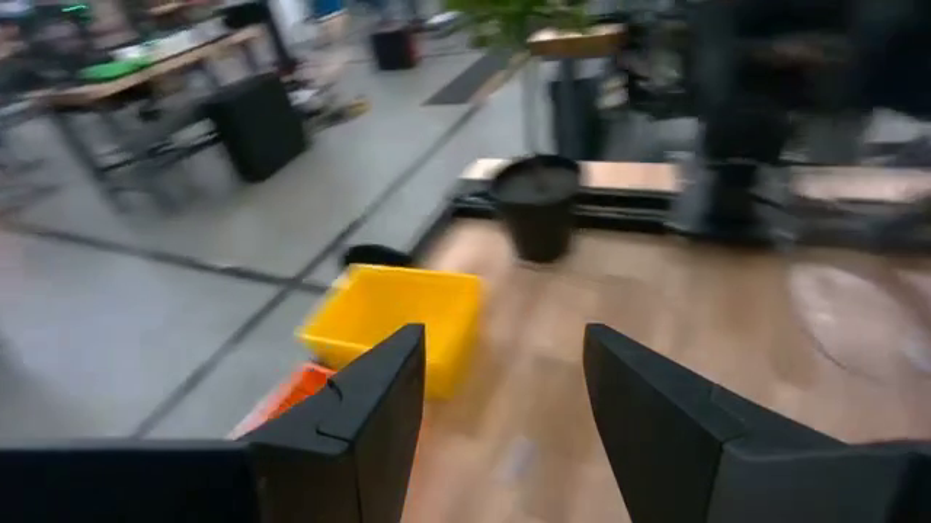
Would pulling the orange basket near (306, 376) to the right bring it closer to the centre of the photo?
yes

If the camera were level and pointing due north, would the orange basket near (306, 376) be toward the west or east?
west

